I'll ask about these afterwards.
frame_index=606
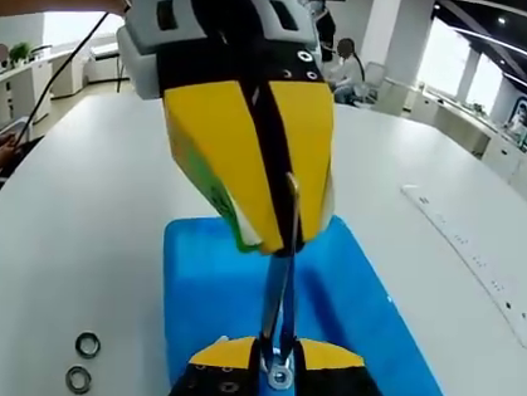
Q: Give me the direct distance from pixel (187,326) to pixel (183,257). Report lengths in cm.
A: 4.6 centimetres
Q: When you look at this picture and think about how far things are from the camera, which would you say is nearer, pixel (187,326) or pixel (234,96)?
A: pixel (234,96)
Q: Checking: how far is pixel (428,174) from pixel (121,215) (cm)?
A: 50.2 centimetres
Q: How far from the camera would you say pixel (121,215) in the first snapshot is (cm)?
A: 22.9 centimetres
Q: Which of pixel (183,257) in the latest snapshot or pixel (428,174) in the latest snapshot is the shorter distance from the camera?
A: pixel (183,257) in the latest snapshot
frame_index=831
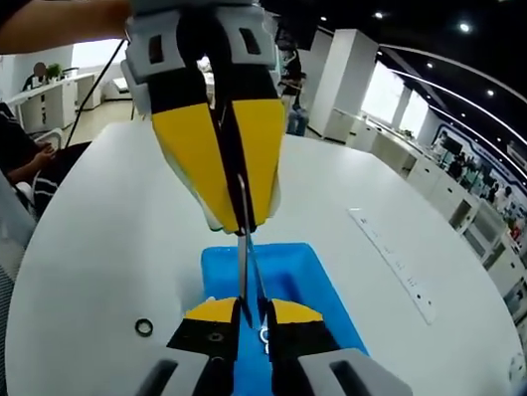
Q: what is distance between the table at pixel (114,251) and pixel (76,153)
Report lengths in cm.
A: 80.4 centimetres
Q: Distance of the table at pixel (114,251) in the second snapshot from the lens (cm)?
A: 20.3 centimetres
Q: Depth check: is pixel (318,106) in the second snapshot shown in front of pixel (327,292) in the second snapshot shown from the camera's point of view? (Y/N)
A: N
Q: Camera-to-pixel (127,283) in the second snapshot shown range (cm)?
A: 17.7 centimetres
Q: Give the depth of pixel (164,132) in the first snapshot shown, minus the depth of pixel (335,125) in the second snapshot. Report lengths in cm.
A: -329.3 centimetres
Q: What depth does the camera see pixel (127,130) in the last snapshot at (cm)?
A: 48.7 centimetres
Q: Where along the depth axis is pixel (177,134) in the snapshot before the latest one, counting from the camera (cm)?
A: 6.9 centimetres
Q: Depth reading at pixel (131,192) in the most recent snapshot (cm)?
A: 29.4 centimetres
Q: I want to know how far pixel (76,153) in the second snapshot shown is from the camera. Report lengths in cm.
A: 63.1 centimetres
